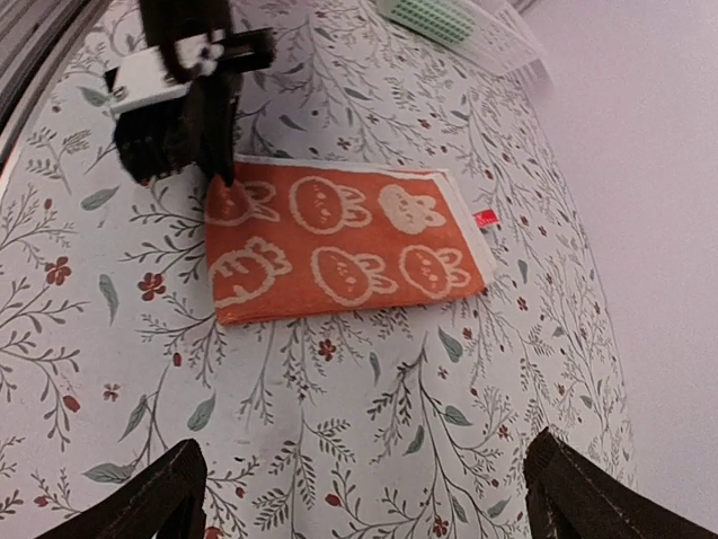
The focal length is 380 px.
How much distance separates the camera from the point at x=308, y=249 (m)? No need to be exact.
Approx. 0.27 meters
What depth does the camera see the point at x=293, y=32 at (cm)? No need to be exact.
Approx. 39 centimeters
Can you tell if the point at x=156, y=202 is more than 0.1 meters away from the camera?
Yes
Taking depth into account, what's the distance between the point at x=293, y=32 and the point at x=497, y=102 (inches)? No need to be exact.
Approx. 14 inches
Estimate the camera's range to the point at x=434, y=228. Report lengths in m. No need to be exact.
Approx. 0.33 meters
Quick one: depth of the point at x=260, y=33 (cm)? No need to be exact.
Approx. 18 centimeters
